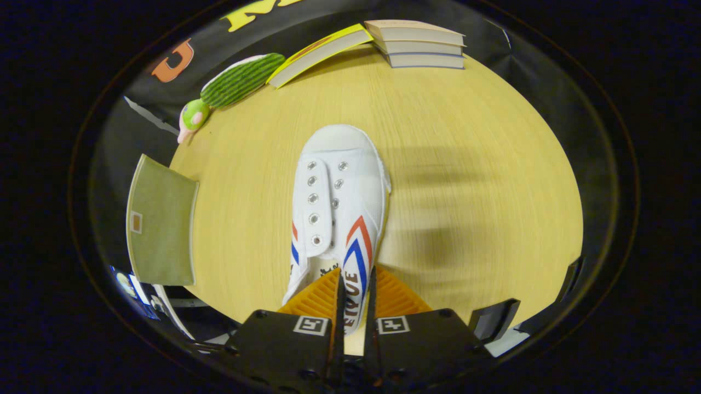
**Point to the shoe.**
column 339, row 208

**Check: point column 425, row 196 nearer than 4 inches to camera? (yes/no)**
no

**camera to the table @ column 465, row 164 distance pls
(in inches)**
6.6 inches

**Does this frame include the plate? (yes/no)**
no

